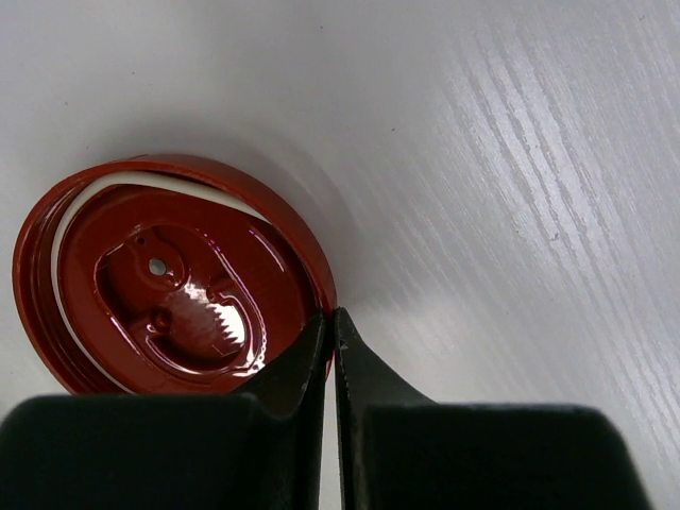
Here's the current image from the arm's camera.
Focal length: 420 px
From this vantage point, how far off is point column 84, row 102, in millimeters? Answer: approx. 137 millimeters
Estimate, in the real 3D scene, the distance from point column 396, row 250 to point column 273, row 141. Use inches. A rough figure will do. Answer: approx. 2 inches
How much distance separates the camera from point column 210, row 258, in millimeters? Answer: approx. 146 millimeters
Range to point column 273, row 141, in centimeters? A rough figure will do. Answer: approx. 13 centimeters
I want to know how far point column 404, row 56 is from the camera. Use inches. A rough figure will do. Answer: approx. 5 inches
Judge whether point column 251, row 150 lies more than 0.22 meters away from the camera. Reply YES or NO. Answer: NO
